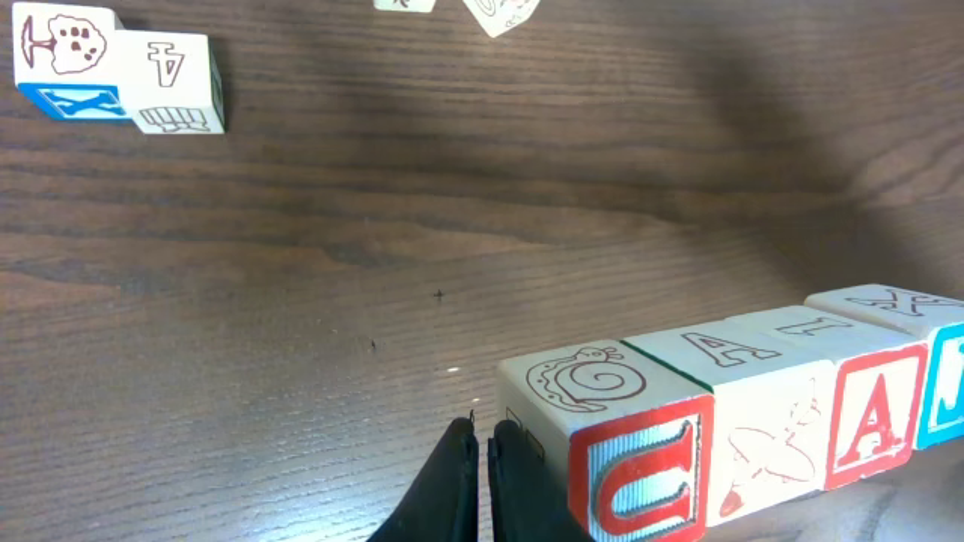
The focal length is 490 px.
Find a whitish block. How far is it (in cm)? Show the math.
Location: (172, 95)
Edge pixels: (170, 33), (170, 133)
Size in pixels = 133 − 33 = 100 px
Real size ≈ 3.7 cm
Distance = focal length × real size / size in pixels = 490 × 3.7 / 100 = 18.1 cm
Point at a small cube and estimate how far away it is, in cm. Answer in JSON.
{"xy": [65, 35], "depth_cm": 17.0}
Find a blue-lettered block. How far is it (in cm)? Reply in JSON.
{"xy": [71, 103], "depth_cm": 18.0}
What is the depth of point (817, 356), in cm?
9.6
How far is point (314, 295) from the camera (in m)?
0.212
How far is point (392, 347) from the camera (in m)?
0.220
